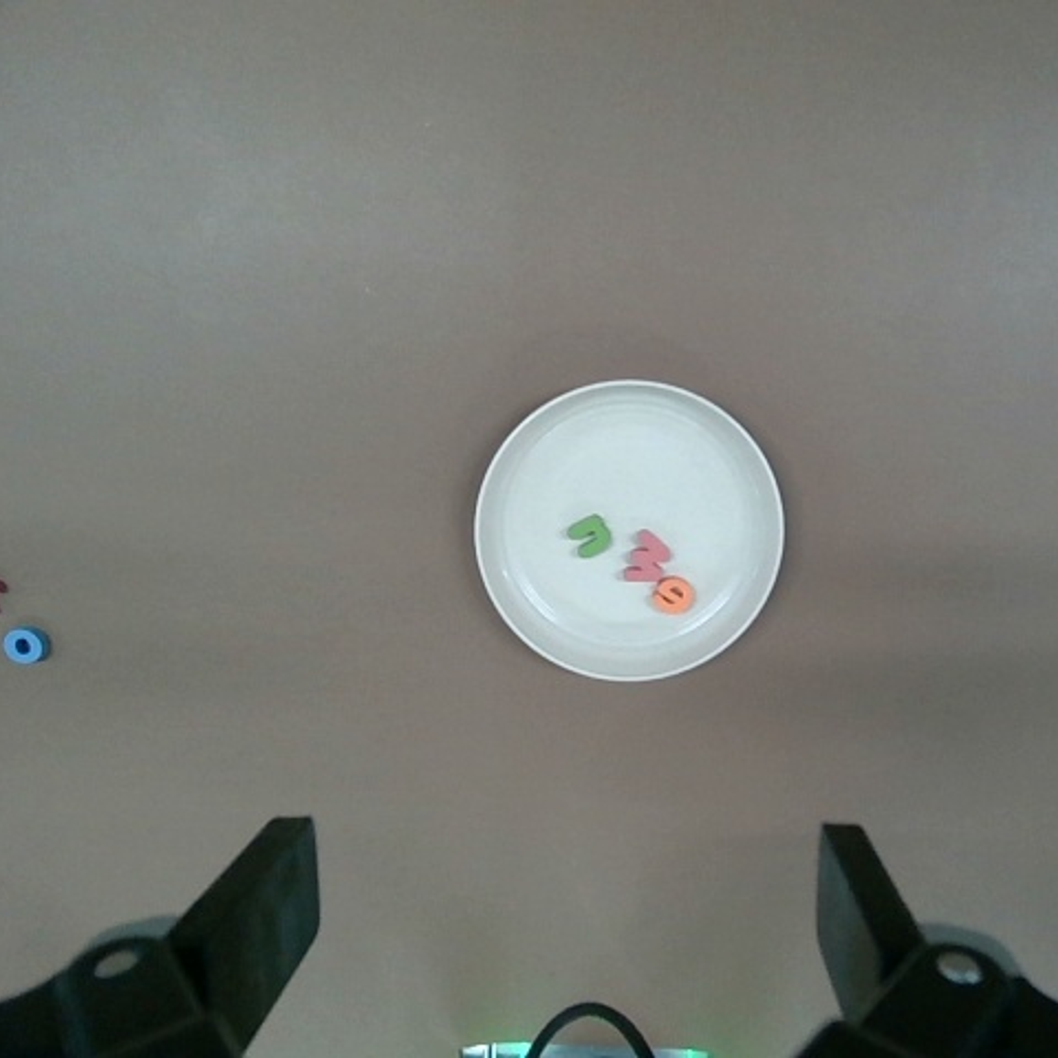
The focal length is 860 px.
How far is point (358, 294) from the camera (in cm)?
53.6
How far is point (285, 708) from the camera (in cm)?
59.5
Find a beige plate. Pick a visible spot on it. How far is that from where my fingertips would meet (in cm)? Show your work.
Where the fingertips would meet: at (575, 843), depth ≈ 16.4 cm
Beige plate: at (560, 466), depth ≈ 55.7 cm
Ahead = object depth − fingertip depth = 55.7 − 16.4 = 39.3 cm
Right of the fingertips ≈ -3.5 cm
Down from the fingertips ≈ -10.3 cm
Total distance = √(ahead² + right² + down²) = √(39.3² + (-3.5)² + (-10.3)²) = 40.8 cm
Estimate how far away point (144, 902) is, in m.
0.63
